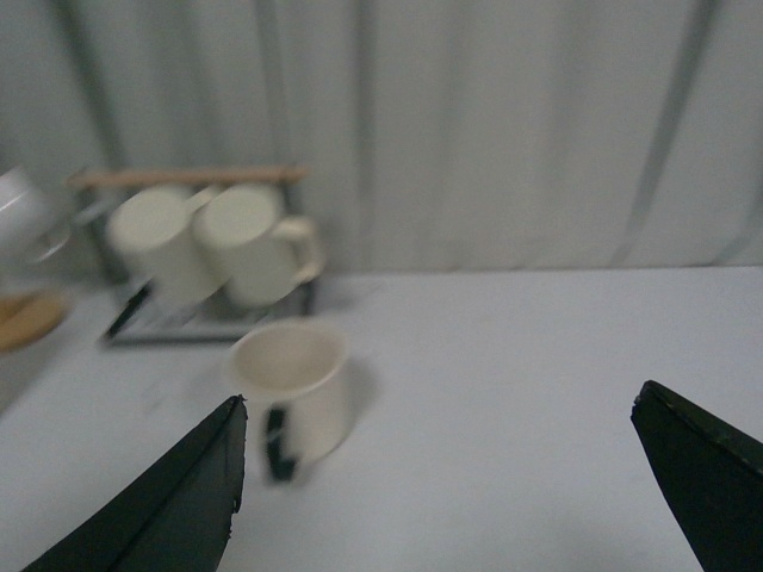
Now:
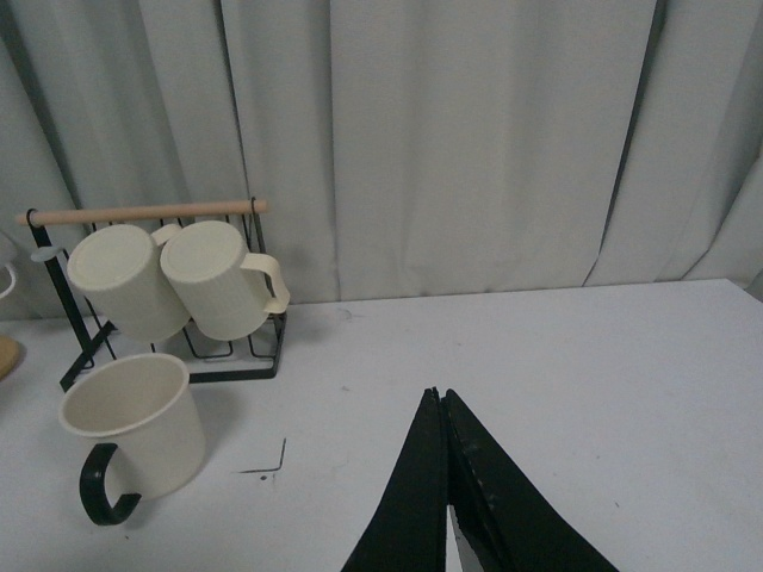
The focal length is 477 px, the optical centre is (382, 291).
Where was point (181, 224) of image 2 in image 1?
[218, 189]
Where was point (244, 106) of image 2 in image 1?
[282, 74]
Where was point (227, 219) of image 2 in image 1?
[261, 187]
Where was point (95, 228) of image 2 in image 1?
[139, 190]
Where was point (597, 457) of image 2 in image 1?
[618, 436]
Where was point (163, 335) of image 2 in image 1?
[198, 297]
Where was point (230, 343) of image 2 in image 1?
[260, 308]
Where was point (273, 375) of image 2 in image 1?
hidden
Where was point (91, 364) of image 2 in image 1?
[129, 323]
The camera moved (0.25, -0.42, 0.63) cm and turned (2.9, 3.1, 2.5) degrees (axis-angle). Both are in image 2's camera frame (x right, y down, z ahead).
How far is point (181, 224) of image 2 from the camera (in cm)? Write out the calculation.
Match in image 1: (218, 189)
Lens distortion: small
Corrected for the turn = (218, 189) rotated by (-2.9, -3.1, -2.5) degrees = (186, 220)
Shift in x = 186 - 181 = 5 px, too small to triangulate
Estimated depth ≈ 51.6 cm
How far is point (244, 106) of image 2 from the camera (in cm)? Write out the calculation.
Match in image 1: (282, 74)
Lens distortion: small
Corrected for the turn = (282, 74) rotated by (-2.9, -3.1, -2.5) degrees = (248, 105)
Shift in x = 248 - 244 = 4 px, too small to triangulate
Estimated depth ≈ 46.2 cm
